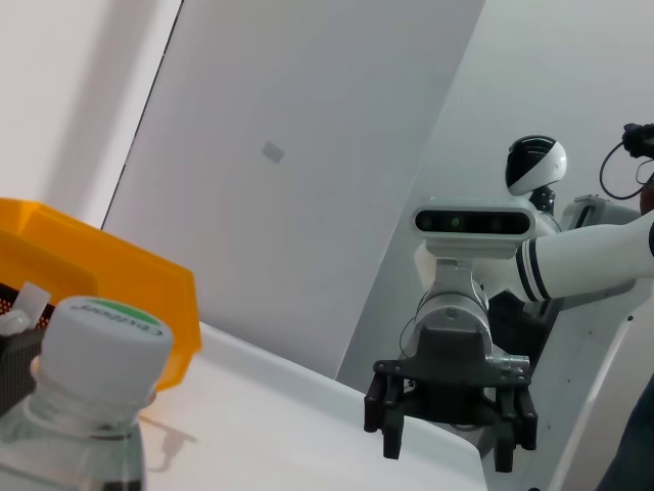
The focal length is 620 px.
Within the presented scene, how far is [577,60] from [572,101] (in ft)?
0.505

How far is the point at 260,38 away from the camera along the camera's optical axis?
0.878 metres

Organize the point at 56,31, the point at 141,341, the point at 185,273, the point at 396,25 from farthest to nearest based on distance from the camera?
the point at 396,25, the point at 56,31, the point at 185,273, the point at 141,341

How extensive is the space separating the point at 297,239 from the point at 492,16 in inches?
75.07

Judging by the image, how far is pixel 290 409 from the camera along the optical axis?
2.210ft

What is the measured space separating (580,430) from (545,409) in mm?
118

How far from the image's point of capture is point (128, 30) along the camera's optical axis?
2.574 feet

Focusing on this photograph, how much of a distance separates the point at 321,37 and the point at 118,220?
1.287 ft

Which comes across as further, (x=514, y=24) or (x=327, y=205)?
(x=514, y=24)

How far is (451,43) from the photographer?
85.4 centimetres

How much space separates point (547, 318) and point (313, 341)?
4.214 ft

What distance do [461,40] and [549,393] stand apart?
1.415 m

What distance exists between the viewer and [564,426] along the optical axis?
1.924m

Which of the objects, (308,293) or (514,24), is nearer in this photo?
(308,293)

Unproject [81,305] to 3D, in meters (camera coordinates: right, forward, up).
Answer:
(-0.064, 0.167, -0.015)

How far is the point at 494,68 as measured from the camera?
96.15 inches

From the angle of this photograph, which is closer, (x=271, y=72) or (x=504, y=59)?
(x=271, y=72)

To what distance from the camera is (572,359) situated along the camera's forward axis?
193.3 centimetres

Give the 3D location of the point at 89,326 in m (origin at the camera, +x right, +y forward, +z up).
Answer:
(-0.058, 0.157, -0.020)

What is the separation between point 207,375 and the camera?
2.216ft

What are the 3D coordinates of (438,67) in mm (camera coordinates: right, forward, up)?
(163, 858, 248)

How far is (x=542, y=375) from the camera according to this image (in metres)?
1.957

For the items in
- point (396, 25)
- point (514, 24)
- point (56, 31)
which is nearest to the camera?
point (56, 31)
